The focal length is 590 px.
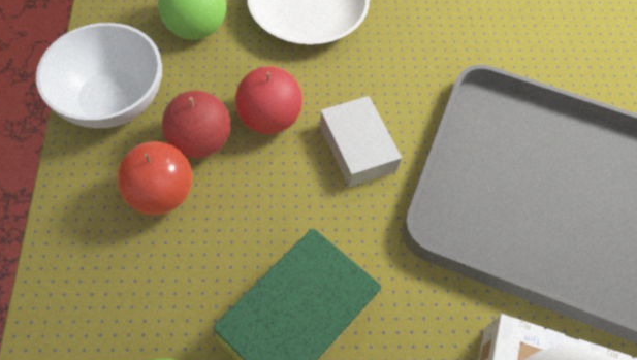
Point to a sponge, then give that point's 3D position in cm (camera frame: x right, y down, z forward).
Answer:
[296, 314], at (-1.6, 9.8, 43.4)

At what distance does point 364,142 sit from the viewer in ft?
1.727

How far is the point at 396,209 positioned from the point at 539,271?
0.415 feet

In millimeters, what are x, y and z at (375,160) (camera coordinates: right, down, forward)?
(49, -17, 518)

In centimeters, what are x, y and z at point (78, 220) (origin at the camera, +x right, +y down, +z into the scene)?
(-20.5, 3.4, 49.9)

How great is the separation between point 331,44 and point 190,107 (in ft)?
0.602

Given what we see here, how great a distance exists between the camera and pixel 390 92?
585 millimetres

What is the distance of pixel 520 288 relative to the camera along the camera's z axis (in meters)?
0.477

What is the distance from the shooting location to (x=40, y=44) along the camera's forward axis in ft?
5.625

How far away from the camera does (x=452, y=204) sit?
52.6cm

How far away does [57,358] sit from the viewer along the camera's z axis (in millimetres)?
444

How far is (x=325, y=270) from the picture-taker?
45.2cm

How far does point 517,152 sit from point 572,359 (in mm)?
321

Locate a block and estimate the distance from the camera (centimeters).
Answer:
(359, 141), 52.7 centimeters

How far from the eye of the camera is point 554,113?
580mm
